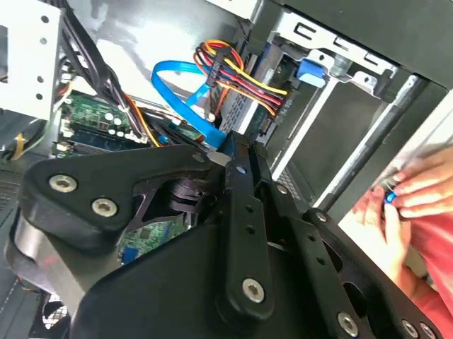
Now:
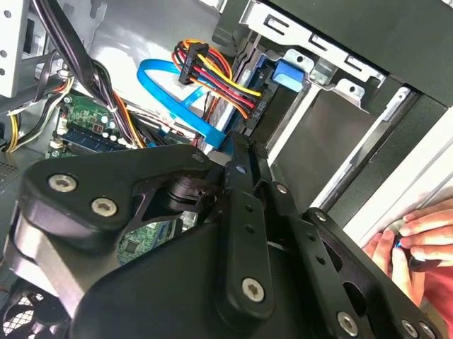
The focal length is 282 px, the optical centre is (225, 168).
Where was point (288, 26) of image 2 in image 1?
[315, 31]
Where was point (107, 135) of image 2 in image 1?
[113, 131]
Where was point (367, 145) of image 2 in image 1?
[380, 128]
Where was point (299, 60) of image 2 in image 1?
[320, 58]
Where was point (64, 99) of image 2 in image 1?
[65, 100]
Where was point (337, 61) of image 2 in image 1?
[357, 58]
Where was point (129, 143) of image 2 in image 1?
[139, 137]
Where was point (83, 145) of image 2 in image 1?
[91, 144]
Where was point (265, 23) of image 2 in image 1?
[295, 30]
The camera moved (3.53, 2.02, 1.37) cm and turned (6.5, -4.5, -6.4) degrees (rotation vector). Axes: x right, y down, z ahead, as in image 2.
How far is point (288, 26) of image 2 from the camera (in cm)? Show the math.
In image 1: (315, 31)
Lens distortion: small
Corrected for the turn = (315, 31) rotated by (-6.5, 4.5, 6.4) degrees = (348, 77)
Shift in x = 348 - 288 = 60 px
Pixels from centre = 348 - 225 = 123 px
Depth = (focal length * move right - pixels from centre * move ahead) / shift = (282 * 3.53 - 123 * 1.37) / 60 = (995.46 - 168.51) / 60 = 826.95 / 60 = 13.8 cm
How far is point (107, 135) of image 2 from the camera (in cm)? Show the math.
In image 1: (113, 131)
Lens distortion: small
Corrected for the turn = (113, 131) rotated by (-6.5, 4.5, 6.4) degrees = (142, 153)
Shift in x = 142 - 107 = 35 px
Pixels from centre = 142 - 225 = -83 px
Depth = (focal length * move right - pixels from centre * move ahead) / shift = (282 * 3.53 - (-83) * 1.37) / 35 = (995.46 - (-113.71)) / 35 = 1109.17 / 35 = 31.7 cm
